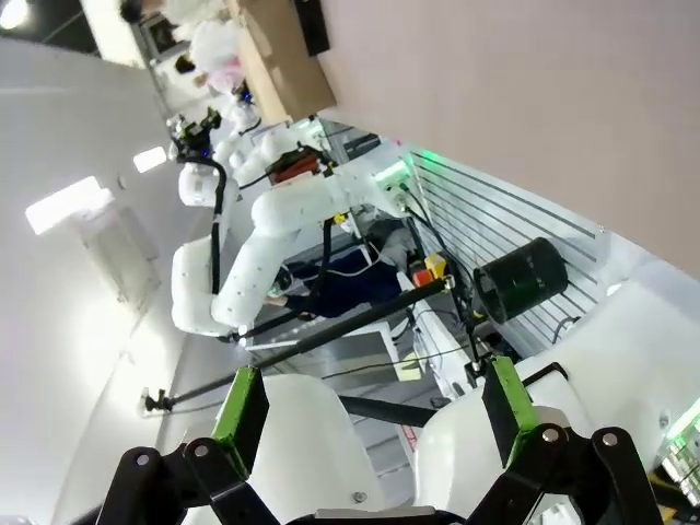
- depth at the spot at pixel (83, 113): 9.4 feet.
- the spot at pixel (201, 62) distance from the spot at pixel (83, 113): 4.3 feet.
- lens-to-spot at pixel (201, 62) distance: 11.5 feet.
- foreground pick, the spot at pixel (395, 244) vs the spot at pixel (82, 448): The spot at pixel (82, 448).
- the spot at pixel (426, 154) depth value: 2.6 feet.
- straight-line distance the spot at pixel (426, 154) to the spot at pixel (28, 81): 10.2 feet.
